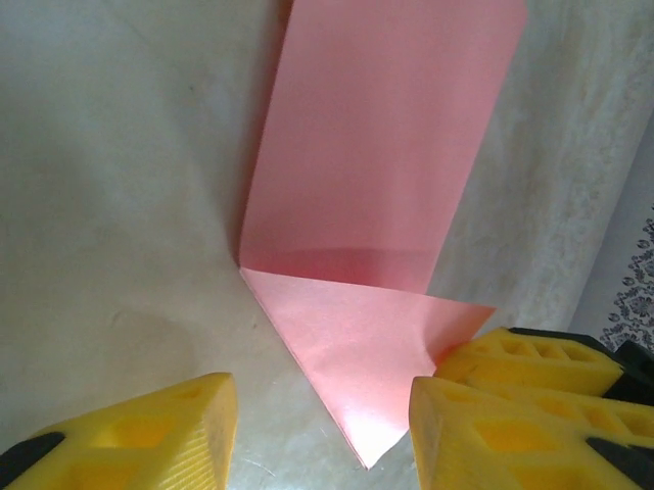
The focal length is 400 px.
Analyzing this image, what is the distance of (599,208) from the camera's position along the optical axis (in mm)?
470

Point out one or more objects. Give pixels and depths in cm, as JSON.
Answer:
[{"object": "paper", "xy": [384, 143], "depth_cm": 12.4}]

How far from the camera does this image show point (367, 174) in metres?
0.122

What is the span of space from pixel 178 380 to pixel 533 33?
20.5 cm

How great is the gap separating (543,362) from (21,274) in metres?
0.155

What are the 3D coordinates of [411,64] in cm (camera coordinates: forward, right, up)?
(12.2, 2.8, 5.6)

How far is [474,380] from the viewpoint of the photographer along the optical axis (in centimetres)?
14.0

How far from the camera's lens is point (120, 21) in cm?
6.4

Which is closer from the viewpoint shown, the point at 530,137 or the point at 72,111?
the point at 72,111

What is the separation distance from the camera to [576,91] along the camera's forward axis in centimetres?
25.9

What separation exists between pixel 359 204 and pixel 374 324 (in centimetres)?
3.8

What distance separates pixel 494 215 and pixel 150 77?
19.0 centimetres

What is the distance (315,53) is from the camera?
95mm

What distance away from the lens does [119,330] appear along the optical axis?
0.261 ft

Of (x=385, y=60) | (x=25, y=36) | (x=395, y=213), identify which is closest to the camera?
(x=25, y=36)

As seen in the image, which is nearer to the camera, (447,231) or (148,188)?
(148,188)

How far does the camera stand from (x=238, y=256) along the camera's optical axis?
96 millimetres

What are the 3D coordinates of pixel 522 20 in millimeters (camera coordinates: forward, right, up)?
(170, 87, 98)
